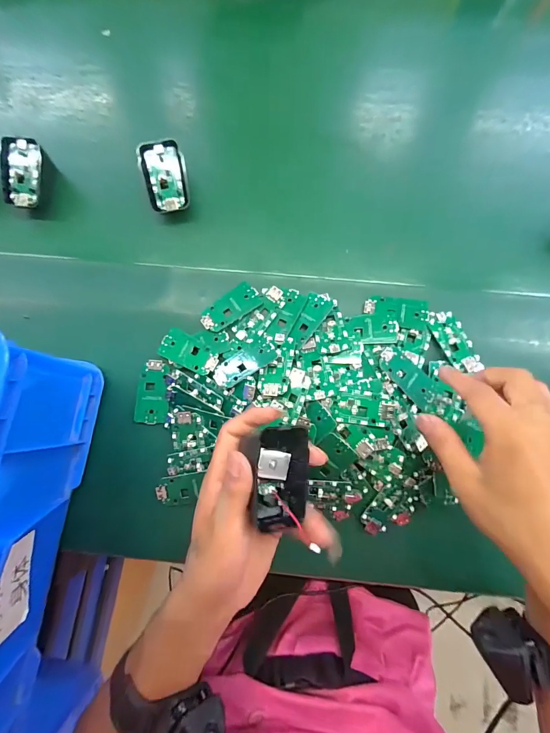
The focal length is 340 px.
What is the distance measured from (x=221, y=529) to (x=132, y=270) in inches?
16.74

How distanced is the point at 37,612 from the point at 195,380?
0.253 meters

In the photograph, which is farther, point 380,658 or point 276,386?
point 380,658

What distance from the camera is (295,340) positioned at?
341mm

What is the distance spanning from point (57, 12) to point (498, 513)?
31.64 inches

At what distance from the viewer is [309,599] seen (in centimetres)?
40.9

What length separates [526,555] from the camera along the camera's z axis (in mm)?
218

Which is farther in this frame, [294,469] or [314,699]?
[314,699]

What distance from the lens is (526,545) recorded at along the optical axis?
0.216 m

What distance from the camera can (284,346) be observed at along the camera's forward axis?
1.107 feet

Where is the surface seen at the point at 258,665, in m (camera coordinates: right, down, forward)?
(-0.017, 0.305, 0.349)

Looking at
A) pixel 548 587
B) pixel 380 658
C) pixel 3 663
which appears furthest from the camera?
pixel 380 658

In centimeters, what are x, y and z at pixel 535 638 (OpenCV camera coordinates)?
(18.8, 19.6, 24.7)

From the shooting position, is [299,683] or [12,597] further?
[299,683]

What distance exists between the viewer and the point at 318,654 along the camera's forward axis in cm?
36.4

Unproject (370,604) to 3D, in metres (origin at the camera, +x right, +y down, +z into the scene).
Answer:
(0.114, 0.282, 0.406)

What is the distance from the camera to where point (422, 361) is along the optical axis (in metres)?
0.340

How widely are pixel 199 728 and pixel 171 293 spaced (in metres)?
0.502

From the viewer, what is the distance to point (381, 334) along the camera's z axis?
337 millimetres

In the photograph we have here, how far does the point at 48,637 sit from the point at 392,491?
0.514 meters

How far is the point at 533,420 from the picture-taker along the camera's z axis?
0.759 feet

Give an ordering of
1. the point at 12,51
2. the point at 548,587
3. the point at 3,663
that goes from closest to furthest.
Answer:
the point at 548,587
the point at 3,663
the point at 12,51

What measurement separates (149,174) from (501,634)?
504mm
